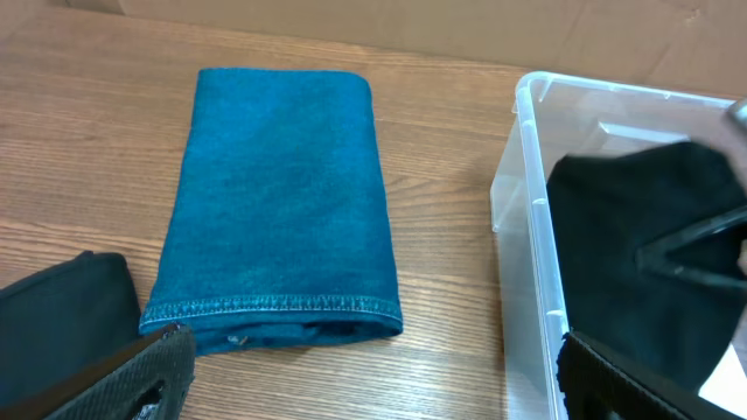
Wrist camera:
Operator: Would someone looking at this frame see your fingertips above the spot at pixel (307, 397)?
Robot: Yes.
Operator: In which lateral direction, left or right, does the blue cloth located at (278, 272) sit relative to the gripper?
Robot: I'd say left.
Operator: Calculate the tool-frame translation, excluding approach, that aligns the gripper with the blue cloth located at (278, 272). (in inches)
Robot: The alignment correction needed for the blue cloth located at (278, 272) in the gripper's frame is 2.8 inches to the left and 3.7 inches down.
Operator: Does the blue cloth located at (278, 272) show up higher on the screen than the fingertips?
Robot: Yes.
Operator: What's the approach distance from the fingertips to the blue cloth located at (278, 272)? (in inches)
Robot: The blue cloth located at (278, 272) is 6.5 inches ahead.
